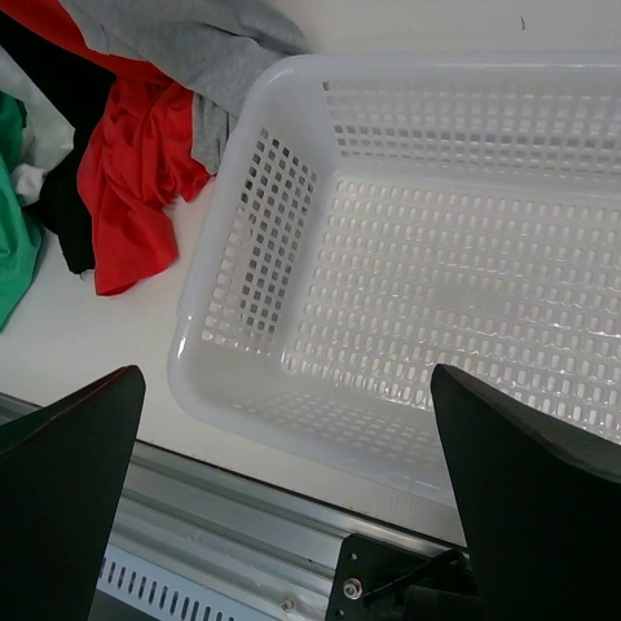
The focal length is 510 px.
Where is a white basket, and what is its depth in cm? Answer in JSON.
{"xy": [488, 216], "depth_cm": 38.7}
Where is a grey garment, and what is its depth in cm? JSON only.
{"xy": [215, 45], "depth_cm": 42.9}
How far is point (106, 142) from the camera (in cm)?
47.2
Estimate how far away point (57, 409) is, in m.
0.106
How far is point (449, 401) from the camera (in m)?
0.135
